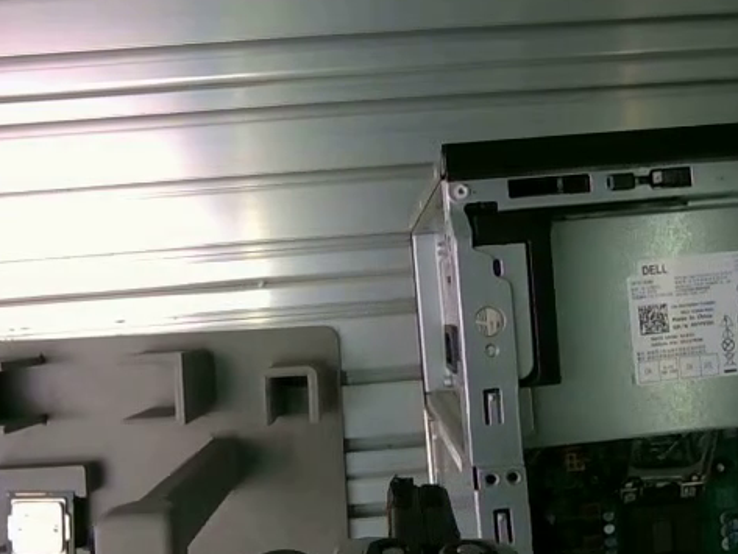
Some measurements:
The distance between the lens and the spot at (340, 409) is 35.9 centimeters.
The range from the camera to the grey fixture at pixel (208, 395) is 34.9 centimeters.
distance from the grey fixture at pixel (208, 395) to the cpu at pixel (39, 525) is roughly 11.8 centimeters
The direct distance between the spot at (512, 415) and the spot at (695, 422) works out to 6.9 centimeters.
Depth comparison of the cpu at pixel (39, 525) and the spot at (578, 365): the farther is the cpu at pixel (39, 525).
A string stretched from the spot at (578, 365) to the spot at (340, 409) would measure 18.3 centimeters.
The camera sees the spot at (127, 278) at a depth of 36.7 centimeters.
